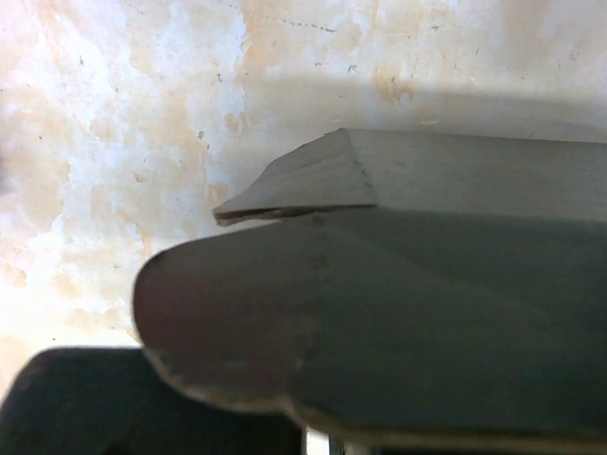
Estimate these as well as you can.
The spot at (441,83) has a depth from the camera of 5.6 inches.
The direct distance between the spot at (101,310) and the spot at (30,186) works out to 2.4 inches.
The distance from the spot at (150,212) to the spot at (69,59) is 2.4 inches.
The distance from the camera to the spot at (129,26) comes out to 5.7 inches.
The vector from the spot at (84,88) to the spot at (129,26) has a length of 1.1 inches.
Comparing how far the spot at (101,310) and the spot at (84,88) are from the camera, the nearer is the spot at (84,88).
